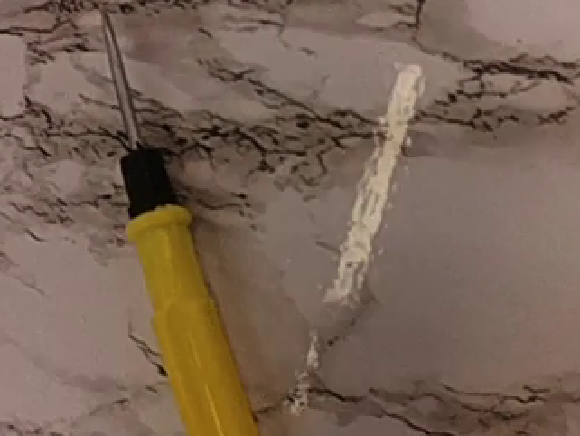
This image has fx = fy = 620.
more remote of point column 96, row 165 and point column 161, row 290: point column 96, row 165
point column 98, row 366 depth (from camera) (cm): 17.3
point column 199, row 397 depth estimate (cm): 15.2
range to point column 425, row 203 (cm): 17.2
sensor-to-point column 533, row 348 distance (cm): 16.2
